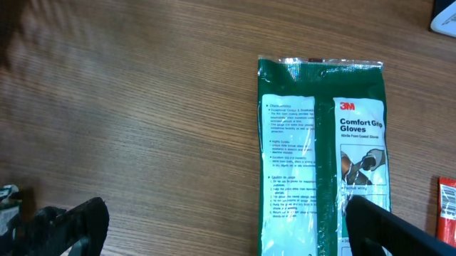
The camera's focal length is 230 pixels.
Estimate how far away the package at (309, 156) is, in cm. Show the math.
Physical size ≈ 12.7 cm
Endpoints: (261, 156), (387, 156)
Size in the image = 387 - 261 = 126 px
Distance from the camera = focal length * physical size / size in the image = 230 * 12.7 / 126 = 23.2 cm
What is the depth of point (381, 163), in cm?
22.7
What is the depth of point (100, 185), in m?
0.22
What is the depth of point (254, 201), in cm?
22.8
